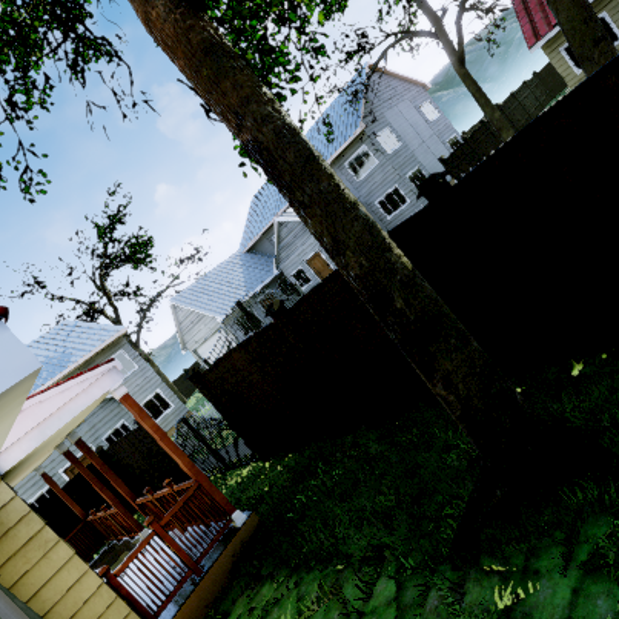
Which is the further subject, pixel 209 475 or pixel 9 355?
pixel 209 475

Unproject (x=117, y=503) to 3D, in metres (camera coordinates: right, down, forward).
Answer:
(-4.16, 4.21, 10.54)

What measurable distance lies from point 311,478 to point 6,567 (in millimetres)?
4109

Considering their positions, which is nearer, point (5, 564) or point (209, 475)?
point (5, 564)

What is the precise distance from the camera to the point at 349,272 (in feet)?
13.2

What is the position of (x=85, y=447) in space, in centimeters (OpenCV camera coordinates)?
(-438, 272, 954)

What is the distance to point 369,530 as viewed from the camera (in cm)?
520

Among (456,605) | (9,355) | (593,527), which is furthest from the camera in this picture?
(456,605)

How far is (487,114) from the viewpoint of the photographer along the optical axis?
2168 centimetres

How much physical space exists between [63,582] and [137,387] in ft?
74.2

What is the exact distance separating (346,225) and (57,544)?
17.2 ft

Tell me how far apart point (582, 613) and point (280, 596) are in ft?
11.8

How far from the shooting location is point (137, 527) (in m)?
10.6

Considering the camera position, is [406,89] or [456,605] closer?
[456,605]

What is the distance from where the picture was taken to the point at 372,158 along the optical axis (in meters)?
29.7

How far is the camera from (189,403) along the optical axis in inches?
1513

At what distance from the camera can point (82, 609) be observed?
5.75 metres

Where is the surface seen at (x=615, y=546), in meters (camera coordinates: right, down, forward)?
(2.00, 1.55, 3.16)

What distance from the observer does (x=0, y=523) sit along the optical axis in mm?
5652

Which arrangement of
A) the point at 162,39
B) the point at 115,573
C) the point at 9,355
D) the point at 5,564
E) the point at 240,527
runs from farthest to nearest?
the point at 240,527 → the point at 115,573 → the point at 5,564 → the point at 162,39 → the point at 9,355

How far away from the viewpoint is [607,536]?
330 cm

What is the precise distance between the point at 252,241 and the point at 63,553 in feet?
108

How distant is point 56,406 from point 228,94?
4.83 meters
